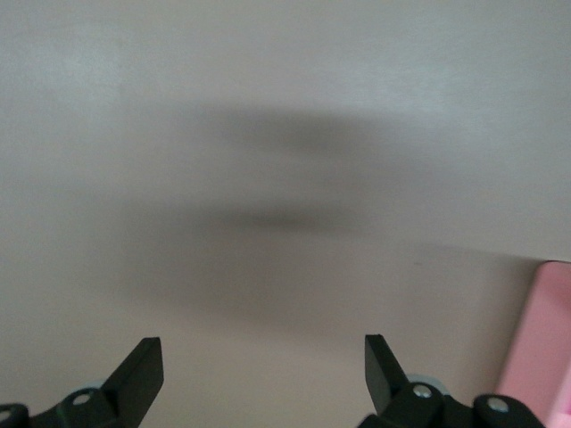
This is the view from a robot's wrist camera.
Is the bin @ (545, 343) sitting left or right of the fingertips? right
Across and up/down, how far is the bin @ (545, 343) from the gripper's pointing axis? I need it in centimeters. 24.9 centimeters to the right / 7.5 centimeters down
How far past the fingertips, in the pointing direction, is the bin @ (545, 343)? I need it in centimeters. 14.0 centimeters
